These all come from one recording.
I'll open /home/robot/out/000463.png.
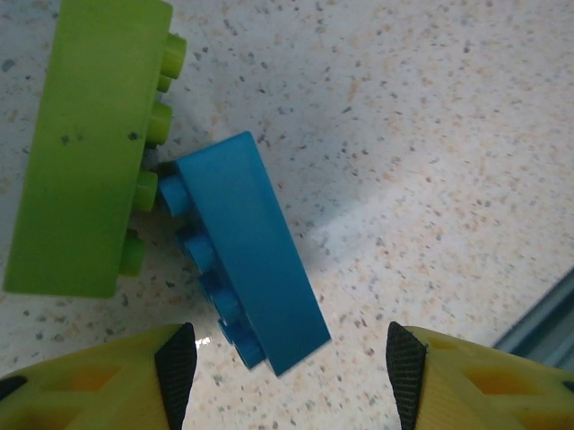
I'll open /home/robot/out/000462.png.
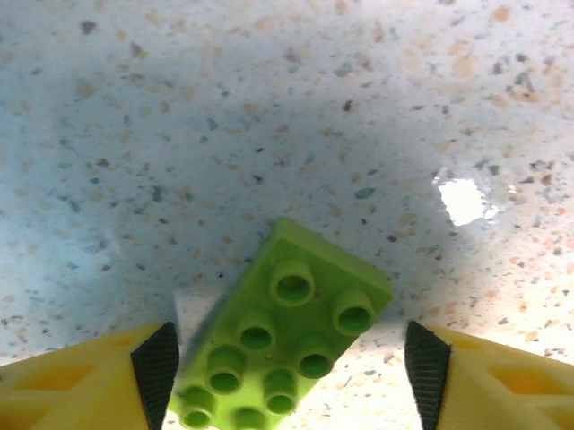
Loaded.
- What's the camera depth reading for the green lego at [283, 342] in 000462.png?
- The z-distance from the camera to the green lego at [283, 342] in 000462.png is 86 mm.
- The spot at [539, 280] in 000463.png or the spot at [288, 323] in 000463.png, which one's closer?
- Comparing the spot at [288, 323] in 000463.png with the spot at [539, 280] in 000463.png, the nearer to the camera is the spot at [288, 323] in 000463.png.
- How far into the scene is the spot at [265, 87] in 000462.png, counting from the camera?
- From the lens, the spot at [265, 87] in 000462.png is about 71 mm away.
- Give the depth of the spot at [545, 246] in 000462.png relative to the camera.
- The distance from the camera to the spot at [545, 246] in 000462.png is 86 mm.
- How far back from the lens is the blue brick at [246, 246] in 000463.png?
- From where the picture was taken, the blue brick at [246, 246] in 000463.png is about 86 mm away.
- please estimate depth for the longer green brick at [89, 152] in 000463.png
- Looking through the camera, the longer green brick at [89, 152] in 000463.png is about 69 mm away.
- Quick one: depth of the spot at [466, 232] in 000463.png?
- Looking through the camera, the spot at [466, 232] in 000463.png is about 172 mm away.
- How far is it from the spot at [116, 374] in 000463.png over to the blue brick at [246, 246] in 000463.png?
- Measured point to point, the spot at [116, 374] in 000463.png and the blue brick at [246, 246] in 000463.png are 38 mm apart.
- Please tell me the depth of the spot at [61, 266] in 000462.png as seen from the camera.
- The spot at [61, 266] in 000462.png is at a depth of 87 mm.
